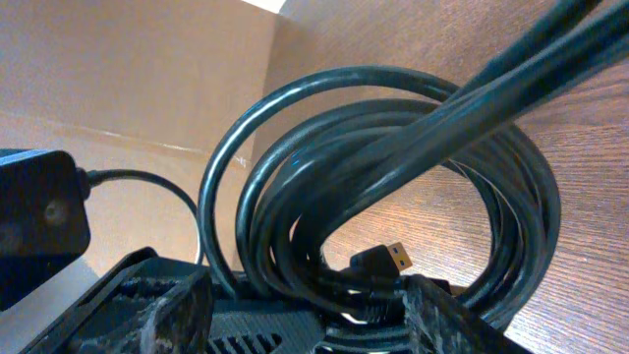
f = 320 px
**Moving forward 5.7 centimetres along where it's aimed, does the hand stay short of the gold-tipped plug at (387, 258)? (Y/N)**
N

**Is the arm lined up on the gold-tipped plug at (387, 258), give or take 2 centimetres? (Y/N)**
N

